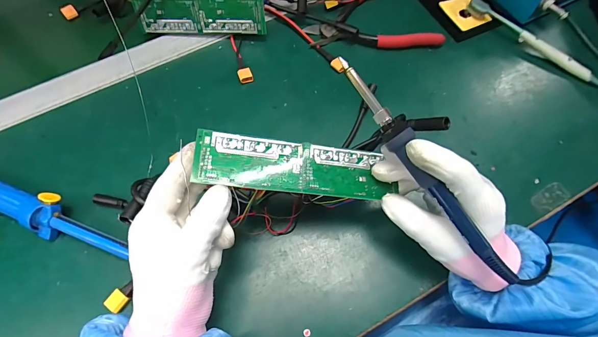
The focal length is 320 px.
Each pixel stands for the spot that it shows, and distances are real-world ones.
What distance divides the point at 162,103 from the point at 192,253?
0.252m

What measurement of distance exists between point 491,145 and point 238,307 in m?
0.325

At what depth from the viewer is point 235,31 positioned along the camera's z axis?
43.9 centimetres

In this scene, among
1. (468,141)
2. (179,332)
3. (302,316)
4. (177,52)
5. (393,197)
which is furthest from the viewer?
(177,52)

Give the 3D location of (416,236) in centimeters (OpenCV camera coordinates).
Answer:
(9.5, 5.6, 26.5)

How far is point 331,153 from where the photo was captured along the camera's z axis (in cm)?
28.2

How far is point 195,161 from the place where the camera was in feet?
0.830

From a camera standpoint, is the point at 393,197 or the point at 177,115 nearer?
the point at 393,197

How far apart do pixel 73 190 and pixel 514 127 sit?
0.508m

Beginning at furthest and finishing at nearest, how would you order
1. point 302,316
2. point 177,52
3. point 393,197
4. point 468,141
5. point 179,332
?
1. point 177,52
2. point 468,141
3. point 302,316
4. point 393,197
5. point 179,332

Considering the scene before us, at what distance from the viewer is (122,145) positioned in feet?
1.282

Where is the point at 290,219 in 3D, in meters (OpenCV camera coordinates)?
(-0.009, 0.053, 0.337)

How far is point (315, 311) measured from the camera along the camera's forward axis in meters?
0.304

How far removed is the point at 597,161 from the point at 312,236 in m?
0.329

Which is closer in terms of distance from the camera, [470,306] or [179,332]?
[179,332]

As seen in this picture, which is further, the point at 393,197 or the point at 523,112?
the point at 523,112

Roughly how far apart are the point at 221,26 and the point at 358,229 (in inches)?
12.57

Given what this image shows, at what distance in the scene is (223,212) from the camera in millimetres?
239

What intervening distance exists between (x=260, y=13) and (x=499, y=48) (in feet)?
1.070

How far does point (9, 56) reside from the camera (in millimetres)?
825

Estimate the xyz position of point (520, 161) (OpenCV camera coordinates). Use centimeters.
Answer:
(24.8, -0.8, 36.5)

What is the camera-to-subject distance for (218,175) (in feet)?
0.826

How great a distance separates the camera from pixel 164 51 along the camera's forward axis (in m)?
0.441
